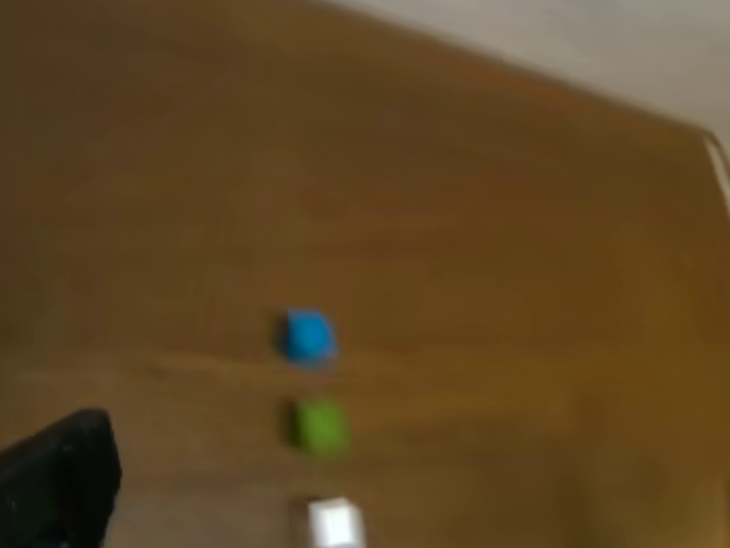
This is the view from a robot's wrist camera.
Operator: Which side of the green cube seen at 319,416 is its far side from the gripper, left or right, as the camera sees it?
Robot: left
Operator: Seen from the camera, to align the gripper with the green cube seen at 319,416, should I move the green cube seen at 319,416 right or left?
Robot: right
